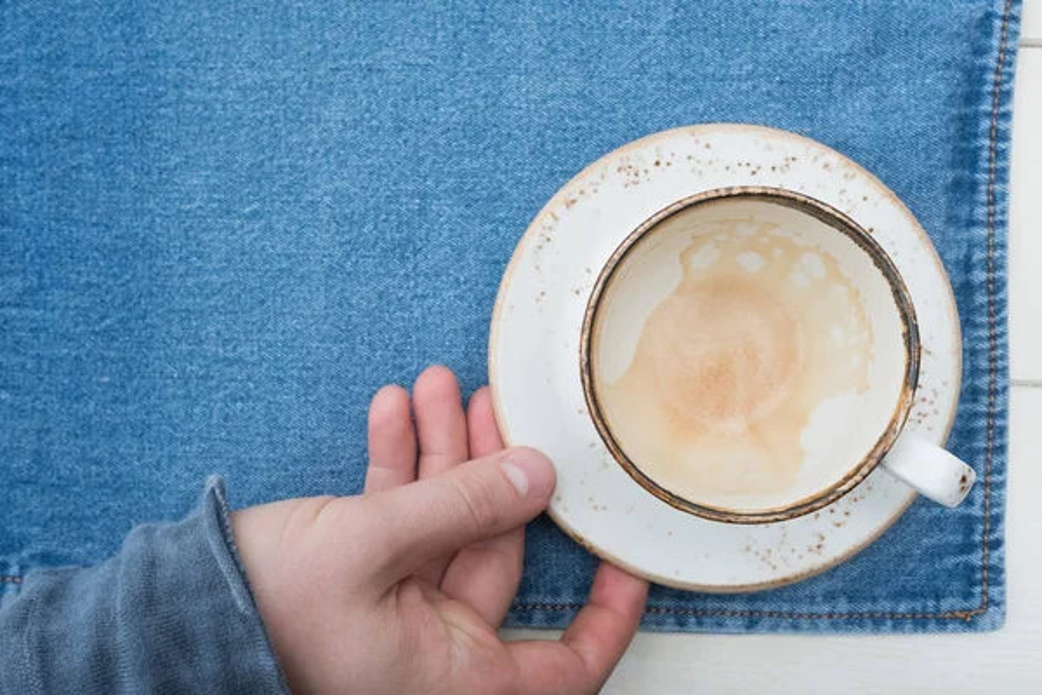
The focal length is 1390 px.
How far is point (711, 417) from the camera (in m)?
0.448
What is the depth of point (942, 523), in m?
0.509
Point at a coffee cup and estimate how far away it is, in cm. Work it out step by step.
Pixel: (758, 358)
Endpoints: (601, 271), (969, 483)
Size in pixels = sqrt((969 - 601)^2 + (483 - 271)^2) = 425 px
True size: about 13.4 cm
Distance = focal length * true size / size in pixels = 1390 * 13.4 / 425 = 43.8 cm
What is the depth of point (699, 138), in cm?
44.8
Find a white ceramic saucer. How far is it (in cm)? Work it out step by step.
Pixel: (558, 383)
Endpoints: (693, 129), (697, 588)
Size in pixels = sqrt((697 - 693)^2 + (588 - 129)^2) = 459 px
True size: about 14.9 cm
Distance = focal length * true size / size in pixels = 1390 * 14.9 / 459 = 45.1 cm
